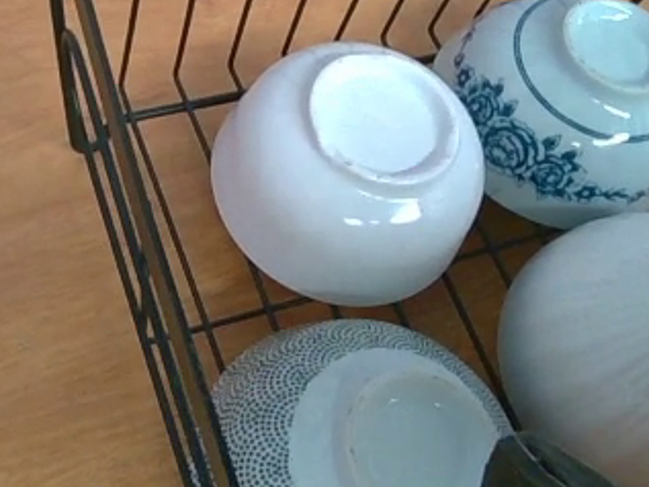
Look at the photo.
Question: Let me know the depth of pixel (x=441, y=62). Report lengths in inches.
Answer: 14.9in

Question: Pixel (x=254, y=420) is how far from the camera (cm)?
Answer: 25.3cm

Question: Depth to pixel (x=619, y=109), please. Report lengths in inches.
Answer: 13.3in

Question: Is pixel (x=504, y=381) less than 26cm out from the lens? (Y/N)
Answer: N

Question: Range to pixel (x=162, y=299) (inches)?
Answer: 6.9in

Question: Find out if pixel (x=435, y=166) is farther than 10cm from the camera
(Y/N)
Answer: Y

